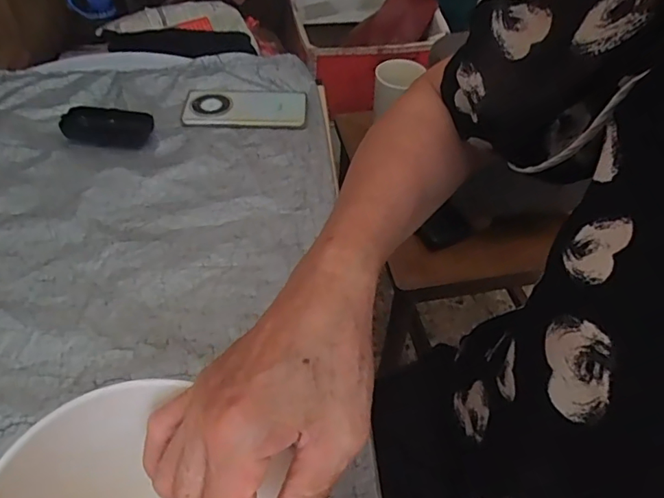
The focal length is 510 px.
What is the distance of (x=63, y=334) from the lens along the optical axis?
43.4 centimetres

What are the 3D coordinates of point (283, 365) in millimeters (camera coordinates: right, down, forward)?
(-21, 49, 215)

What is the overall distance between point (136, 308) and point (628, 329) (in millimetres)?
386

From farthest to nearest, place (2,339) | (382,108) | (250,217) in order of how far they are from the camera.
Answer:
(382,108), (250,217), (2,339)

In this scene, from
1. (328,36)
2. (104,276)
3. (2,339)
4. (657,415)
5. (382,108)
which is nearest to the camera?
(657,415)

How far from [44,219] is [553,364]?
493mm

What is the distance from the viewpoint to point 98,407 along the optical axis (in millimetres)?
247

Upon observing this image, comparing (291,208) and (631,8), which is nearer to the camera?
(631,8)

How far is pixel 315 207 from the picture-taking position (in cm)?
55.8

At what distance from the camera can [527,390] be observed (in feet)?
1.029

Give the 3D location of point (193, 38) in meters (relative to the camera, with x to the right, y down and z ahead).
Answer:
(-0.308, -0.465, 1.098)

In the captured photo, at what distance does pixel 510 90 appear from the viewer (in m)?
0.305

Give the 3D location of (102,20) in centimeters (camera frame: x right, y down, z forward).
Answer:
(-55.2, -54.7, 118.2)

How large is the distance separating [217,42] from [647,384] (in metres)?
1.061

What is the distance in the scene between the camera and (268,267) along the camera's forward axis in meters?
0.502

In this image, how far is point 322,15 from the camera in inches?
63.39

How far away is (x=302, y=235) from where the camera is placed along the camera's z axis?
536mm

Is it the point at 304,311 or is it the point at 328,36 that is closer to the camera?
the point at 304,311

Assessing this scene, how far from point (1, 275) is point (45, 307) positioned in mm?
66

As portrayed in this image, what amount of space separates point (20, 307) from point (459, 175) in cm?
39.9

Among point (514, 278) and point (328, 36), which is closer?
point (514, 278)

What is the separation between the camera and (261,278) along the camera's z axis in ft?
1.623

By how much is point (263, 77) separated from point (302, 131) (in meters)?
0.133
